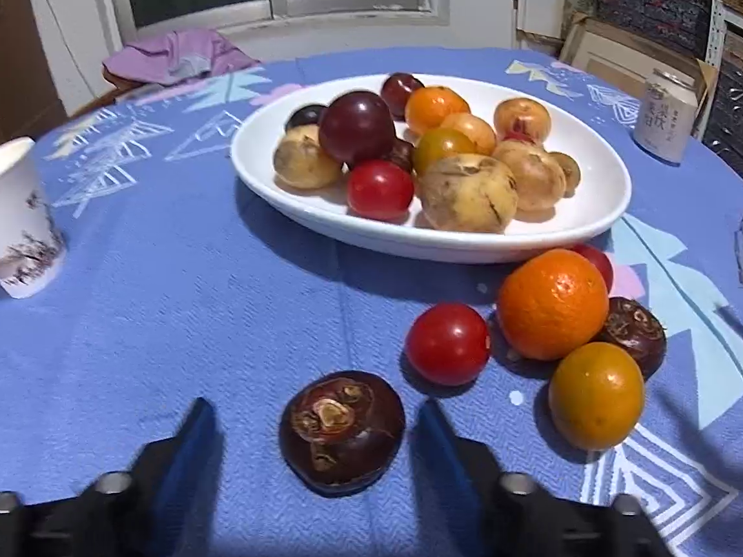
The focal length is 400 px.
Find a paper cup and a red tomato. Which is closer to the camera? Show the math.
Paper cup: pixel (4, 217), depth ≈ 16.8 cm
Red tomato: pixel (448, 343), depth ≈ 12.7 cm
Comparison: 12.7 < 16.8
Closer: red tomato
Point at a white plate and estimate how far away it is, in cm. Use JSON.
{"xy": [294, 204], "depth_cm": 16.6}
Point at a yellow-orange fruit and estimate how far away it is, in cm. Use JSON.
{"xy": [598, 395], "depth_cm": 10.0}
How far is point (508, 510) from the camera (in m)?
0.067
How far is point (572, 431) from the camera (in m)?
0.106
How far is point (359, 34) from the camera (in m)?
1.113
